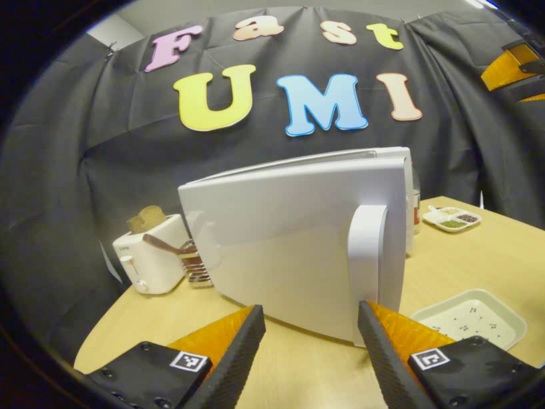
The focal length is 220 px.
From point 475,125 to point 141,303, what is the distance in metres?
1.556

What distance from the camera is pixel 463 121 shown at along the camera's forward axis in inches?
27.97

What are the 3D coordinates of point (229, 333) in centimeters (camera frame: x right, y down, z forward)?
(-2.8, 8.2, 10.0)

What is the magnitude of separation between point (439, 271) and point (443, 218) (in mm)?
288

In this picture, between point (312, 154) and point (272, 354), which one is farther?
point (312, 154)

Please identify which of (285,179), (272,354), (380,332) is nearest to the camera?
(380,332)

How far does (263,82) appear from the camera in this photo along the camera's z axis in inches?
30.21

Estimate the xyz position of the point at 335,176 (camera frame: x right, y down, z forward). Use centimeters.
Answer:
(4.4, -2.3, 14.5)

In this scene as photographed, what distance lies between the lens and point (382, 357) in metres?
0.067

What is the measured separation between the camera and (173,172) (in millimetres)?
753

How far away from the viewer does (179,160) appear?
0.753 metres

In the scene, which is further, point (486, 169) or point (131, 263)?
point (486, 169)

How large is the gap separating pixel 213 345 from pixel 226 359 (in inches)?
0.61

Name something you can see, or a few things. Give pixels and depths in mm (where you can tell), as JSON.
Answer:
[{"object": "divided dish", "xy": [452, 218], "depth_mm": 484}, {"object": "shallow white tray", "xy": [470, 319], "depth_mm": 166}, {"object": "pale wooden table", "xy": [510, 261]}, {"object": "white microwave oven", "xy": [295, 248], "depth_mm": 193}, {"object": "white toaster", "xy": [149, 261], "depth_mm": 439}, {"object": "small metal rack", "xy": [196, 268], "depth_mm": 481}]

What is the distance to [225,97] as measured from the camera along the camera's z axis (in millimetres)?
762

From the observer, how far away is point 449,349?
0.046m

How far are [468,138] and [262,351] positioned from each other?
130.9cm

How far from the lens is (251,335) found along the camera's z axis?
107mm
